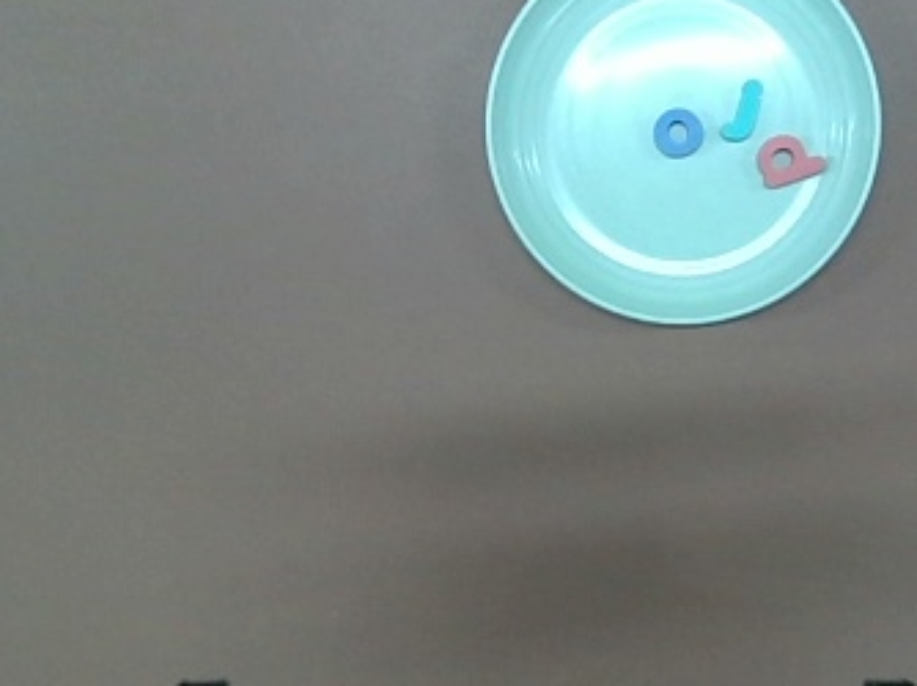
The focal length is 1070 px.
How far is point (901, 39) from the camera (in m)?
0.548
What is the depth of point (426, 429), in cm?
58.1
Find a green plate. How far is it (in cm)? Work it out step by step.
Location: (638, 196)
Edges: (487, 124), (879, 124)
Size in pixels = 879 - 487 = 392 px
Actual size ≈ 19.6 cm
Distance from the camera = focal length × actual size / size in pixels = 1070 × 19.6 / 392 = 53.5 cm
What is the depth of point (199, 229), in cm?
57.2
